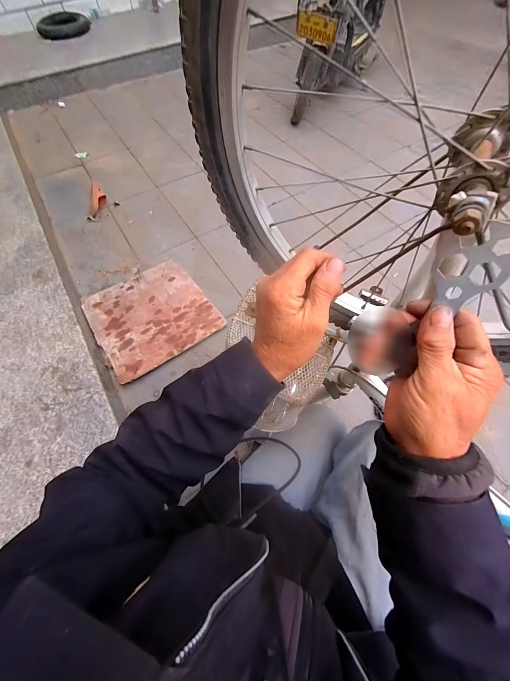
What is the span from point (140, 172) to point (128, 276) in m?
0.745

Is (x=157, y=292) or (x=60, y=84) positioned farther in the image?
(x=60, y=84)

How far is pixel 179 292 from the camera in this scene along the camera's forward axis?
113.8 centimetres

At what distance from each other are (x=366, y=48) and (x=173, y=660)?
2948mm

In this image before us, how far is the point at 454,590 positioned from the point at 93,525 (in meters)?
0.278

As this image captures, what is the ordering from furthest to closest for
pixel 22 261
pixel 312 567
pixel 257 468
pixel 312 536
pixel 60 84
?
pixel 60 84 → pixel 22 261 → pixel 257 468 → pixel 312 536 → pixel 312 567

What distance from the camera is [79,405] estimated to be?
0.786 metres

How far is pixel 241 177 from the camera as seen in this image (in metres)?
0.279

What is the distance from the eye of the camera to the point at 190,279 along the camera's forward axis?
1.167 m

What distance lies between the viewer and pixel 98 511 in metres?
0.231

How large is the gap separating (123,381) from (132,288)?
41.3 cm

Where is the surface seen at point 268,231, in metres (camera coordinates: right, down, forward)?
(0.016, -0.131, 0.326)

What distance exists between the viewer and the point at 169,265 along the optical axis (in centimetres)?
120.3

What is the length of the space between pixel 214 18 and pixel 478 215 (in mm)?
218

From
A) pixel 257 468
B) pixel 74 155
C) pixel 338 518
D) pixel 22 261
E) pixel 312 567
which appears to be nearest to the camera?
pixel 312 567

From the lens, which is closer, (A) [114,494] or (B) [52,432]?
(A) [114,494]

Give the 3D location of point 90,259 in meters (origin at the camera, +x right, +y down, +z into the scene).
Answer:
(-0.765, -0.376, 1.251)

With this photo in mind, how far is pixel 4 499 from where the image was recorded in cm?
66.8

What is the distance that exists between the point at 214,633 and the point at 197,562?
7.2cm

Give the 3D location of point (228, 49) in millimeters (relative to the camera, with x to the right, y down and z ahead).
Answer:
(-19, -211, 196)

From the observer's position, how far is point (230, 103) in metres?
0.226

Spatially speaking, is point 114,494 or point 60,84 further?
point 60,84

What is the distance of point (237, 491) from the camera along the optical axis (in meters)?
0.458
